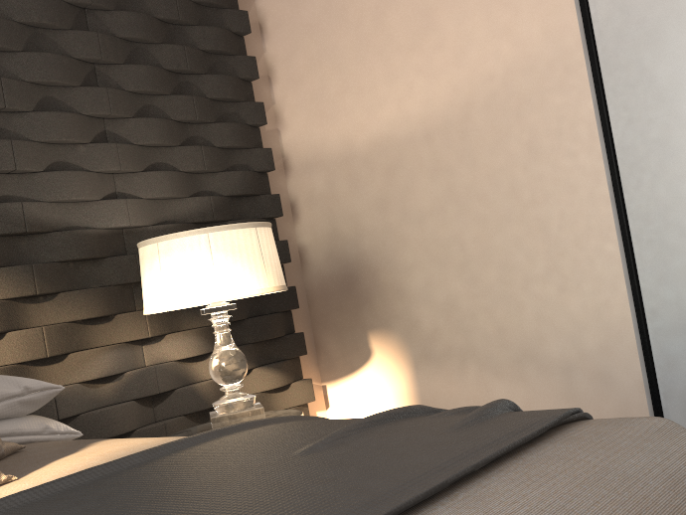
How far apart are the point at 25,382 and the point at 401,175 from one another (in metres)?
1.78

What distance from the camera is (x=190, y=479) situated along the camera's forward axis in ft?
3.92

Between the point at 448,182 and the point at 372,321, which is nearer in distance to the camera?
the point at 448,182

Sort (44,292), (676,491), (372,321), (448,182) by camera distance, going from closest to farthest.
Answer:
(676,491), (44,292), (448,182), (372,321)

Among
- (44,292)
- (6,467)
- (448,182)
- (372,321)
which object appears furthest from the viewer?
(372,321)

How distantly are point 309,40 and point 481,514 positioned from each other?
3102 millimetres

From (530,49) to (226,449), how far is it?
2230mm

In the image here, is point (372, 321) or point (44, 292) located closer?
point (44, 292)

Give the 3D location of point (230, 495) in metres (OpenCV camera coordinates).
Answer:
(-0.14, 0.29, 1.07)

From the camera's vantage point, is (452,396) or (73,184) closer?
(73,184)

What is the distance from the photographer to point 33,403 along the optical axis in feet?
7.39

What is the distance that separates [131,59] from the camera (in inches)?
130

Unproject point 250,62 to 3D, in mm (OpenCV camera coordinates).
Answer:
(-391, -830, 3752)

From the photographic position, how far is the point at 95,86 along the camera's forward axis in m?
3.12

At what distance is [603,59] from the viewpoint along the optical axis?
3022 mm

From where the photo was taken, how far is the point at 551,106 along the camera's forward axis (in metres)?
3.11

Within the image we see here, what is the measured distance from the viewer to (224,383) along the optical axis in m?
2.83

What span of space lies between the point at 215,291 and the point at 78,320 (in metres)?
0.56

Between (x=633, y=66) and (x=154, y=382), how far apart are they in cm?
199

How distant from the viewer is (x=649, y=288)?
299 cm

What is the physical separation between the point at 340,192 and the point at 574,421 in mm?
2399

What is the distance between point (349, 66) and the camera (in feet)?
12.0

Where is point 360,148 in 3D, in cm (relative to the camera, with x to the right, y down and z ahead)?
(8, -46, 367)
